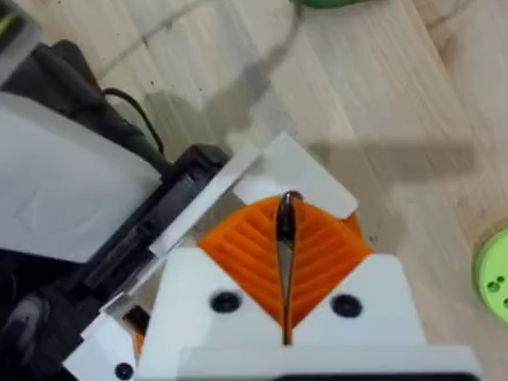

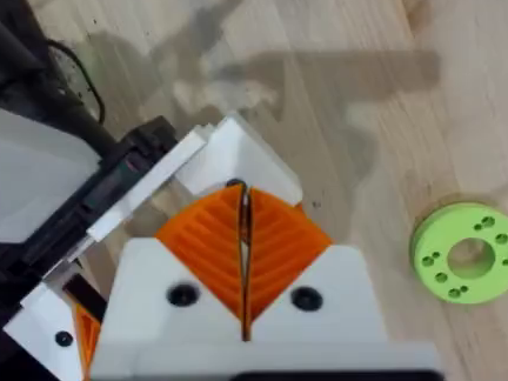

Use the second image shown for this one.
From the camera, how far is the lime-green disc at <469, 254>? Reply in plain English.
That's 37.6cm.
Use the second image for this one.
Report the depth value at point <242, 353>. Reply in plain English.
Somewhere near 9.8cm.
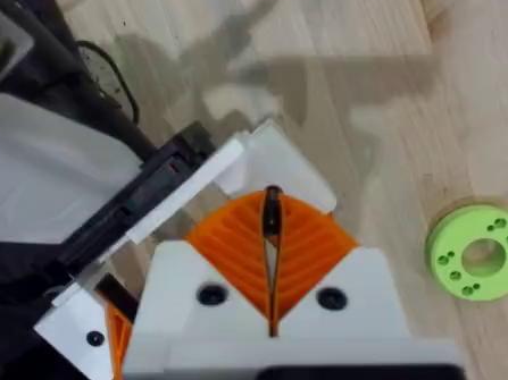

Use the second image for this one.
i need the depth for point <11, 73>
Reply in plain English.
It's roughly 19.2cm from the lens.
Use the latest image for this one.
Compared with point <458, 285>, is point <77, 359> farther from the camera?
no
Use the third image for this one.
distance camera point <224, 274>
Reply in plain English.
About 13.2cm.
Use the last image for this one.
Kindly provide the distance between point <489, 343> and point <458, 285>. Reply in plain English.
Around 8.5cm, point to point.
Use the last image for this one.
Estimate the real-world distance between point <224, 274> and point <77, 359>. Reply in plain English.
Best guess: 15.5cm.
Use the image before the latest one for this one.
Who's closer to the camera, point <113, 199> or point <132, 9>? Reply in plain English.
Point <113, 199> is closer.
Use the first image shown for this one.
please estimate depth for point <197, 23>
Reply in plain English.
It's about 37.6cm away.
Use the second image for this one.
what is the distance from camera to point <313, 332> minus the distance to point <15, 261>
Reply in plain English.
Around -9.4cm, I think.
